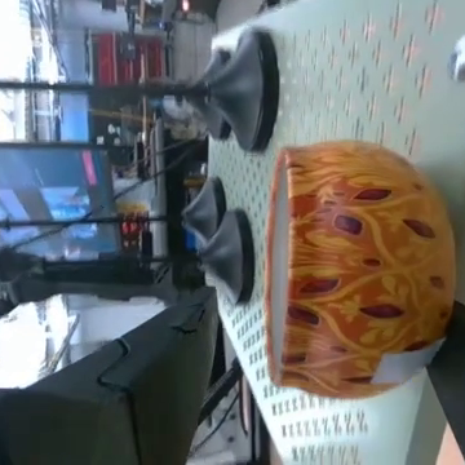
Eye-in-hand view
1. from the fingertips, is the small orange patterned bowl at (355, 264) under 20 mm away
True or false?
False
